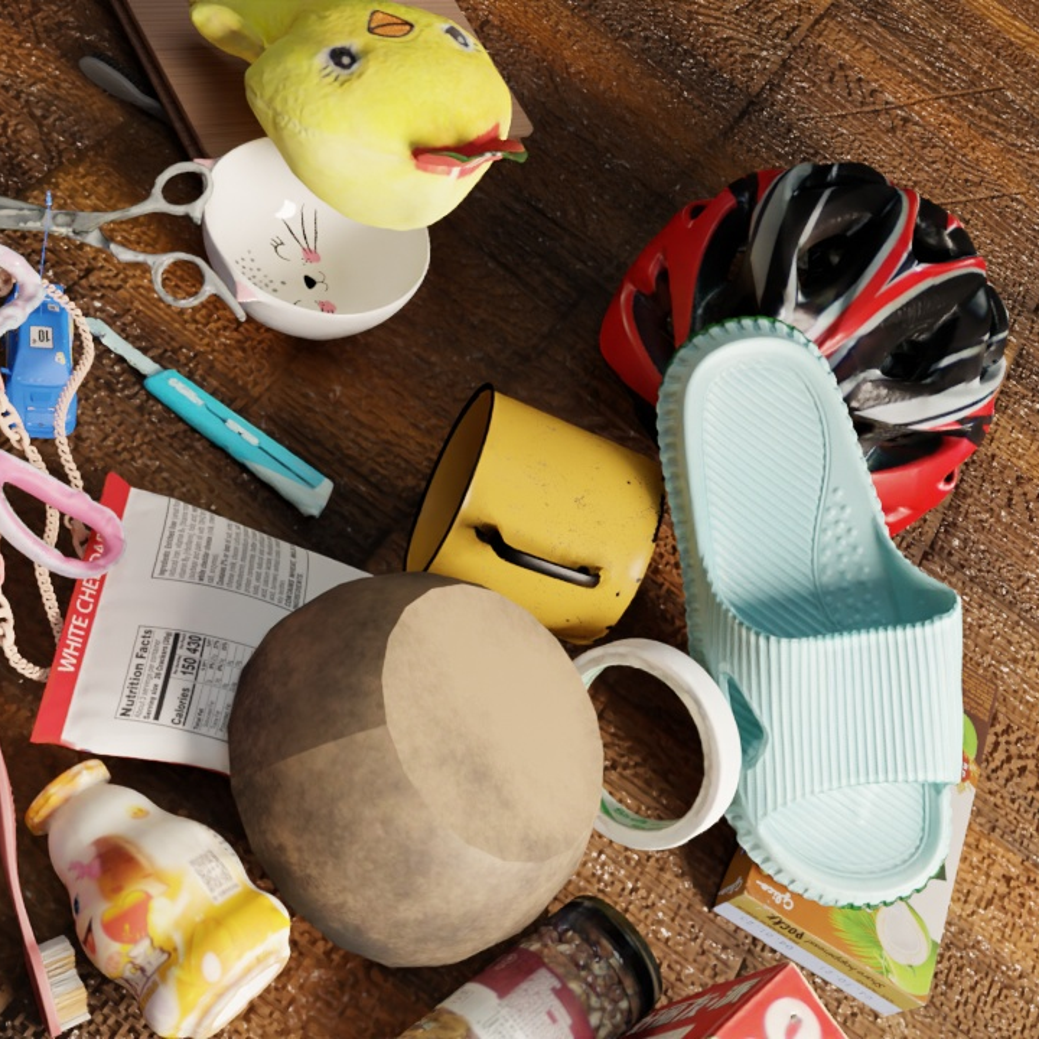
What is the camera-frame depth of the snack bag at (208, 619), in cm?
56.3
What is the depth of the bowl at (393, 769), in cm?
53.9
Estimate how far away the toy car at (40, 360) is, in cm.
59.5
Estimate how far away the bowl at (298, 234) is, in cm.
67.7
